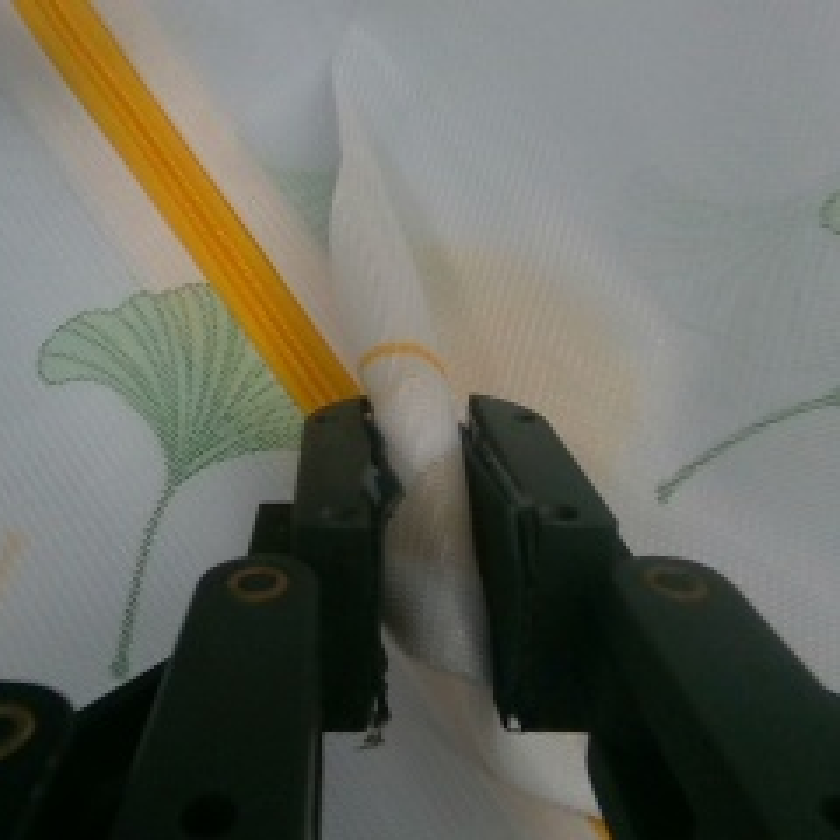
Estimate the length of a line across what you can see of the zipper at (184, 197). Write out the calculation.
Real size ~ 1.1 cm
Opposite edges: (161, 214), (213, 178)
Apparent size = sqrt((213 - 161)**2 + (214 - 178)**2) = 63 px
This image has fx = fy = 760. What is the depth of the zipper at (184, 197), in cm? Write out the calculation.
Depth = focal length * real size / apparent size = 760 * 1.1 / 63 = 13.3 cm
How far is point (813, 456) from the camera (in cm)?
12.0
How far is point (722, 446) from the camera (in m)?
0.120
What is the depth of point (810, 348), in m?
0.126
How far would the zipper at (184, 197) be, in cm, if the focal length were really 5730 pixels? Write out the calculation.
Depth = focal length * real size / apparent size = 5730 * 1.1 / 63 = 100.0 cm
